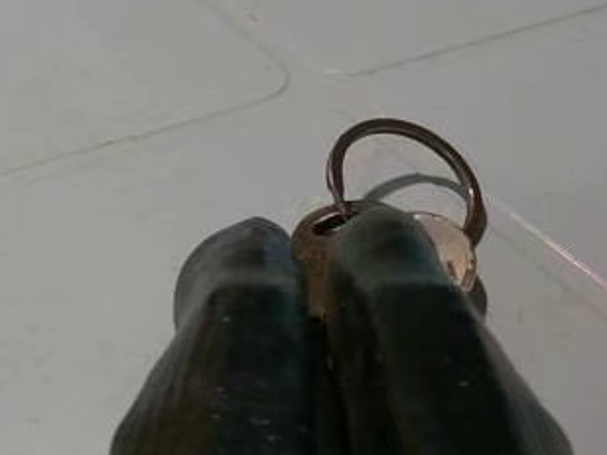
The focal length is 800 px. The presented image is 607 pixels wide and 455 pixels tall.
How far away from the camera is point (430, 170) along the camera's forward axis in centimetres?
14.0

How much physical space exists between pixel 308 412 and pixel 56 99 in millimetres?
114

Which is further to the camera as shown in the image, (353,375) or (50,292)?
(50,292)

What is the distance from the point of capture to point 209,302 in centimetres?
7.9

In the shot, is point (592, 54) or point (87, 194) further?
point (592, 54)

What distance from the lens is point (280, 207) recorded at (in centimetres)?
13.3

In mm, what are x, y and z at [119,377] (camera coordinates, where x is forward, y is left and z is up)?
(108, 25, -21)

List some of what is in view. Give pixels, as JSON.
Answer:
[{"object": "keys", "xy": [404, 195]}]

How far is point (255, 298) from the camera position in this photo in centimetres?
7.7

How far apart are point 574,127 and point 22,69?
0.370 feet

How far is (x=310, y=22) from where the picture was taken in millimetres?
179

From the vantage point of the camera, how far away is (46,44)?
176mm

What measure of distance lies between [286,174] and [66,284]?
0.138 feet

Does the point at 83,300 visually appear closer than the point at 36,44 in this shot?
Yes

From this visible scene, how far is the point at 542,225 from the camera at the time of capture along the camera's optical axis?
12.9cm

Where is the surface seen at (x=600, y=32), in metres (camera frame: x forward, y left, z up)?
(0.173, -0.063, 0.042)

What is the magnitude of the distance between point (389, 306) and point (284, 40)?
11.1 cm

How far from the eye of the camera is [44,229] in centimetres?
13.0
